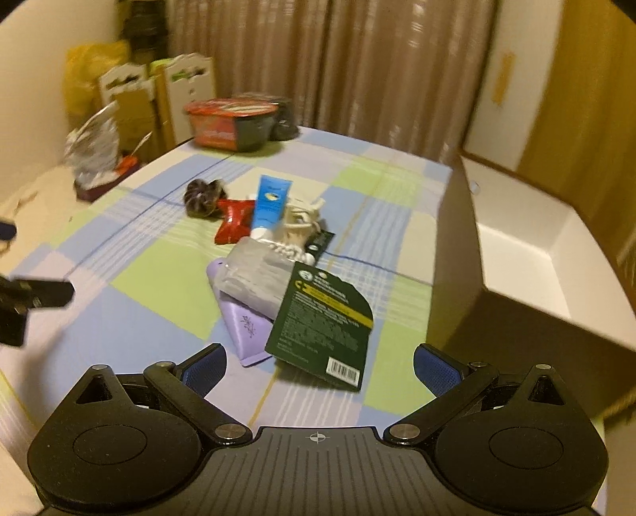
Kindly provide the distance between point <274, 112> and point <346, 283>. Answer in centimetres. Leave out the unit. 41.1
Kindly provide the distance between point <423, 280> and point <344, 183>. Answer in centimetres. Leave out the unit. 24.4
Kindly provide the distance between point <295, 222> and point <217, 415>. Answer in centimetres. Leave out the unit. 30.1
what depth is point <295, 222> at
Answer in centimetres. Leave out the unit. 34.7
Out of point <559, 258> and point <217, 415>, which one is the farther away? point <559, 258>
